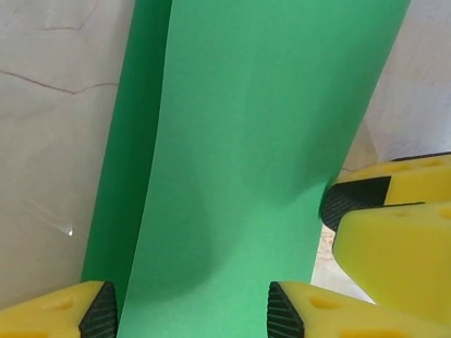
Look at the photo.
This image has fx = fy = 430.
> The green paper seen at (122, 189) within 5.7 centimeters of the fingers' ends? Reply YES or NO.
YES.
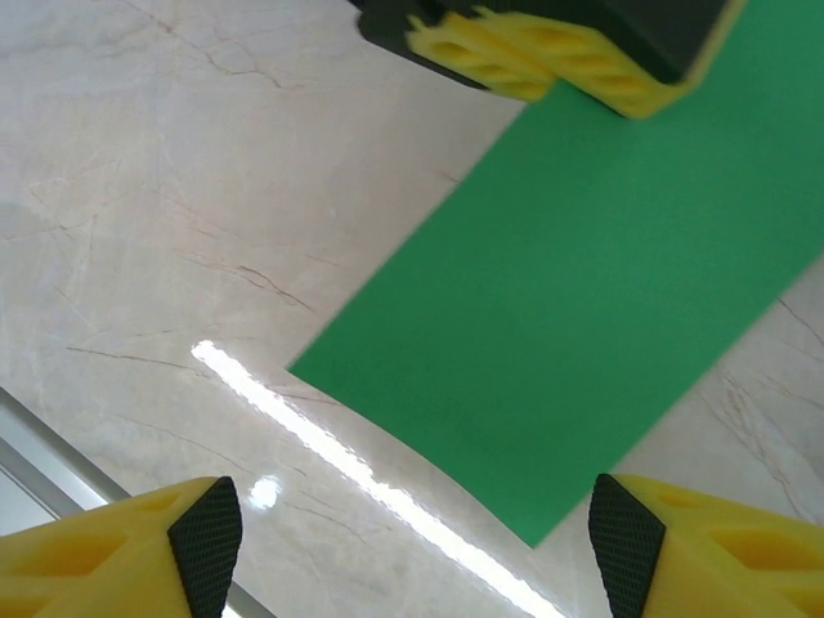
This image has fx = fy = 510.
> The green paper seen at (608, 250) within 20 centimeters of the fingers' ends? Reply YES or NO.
YES.
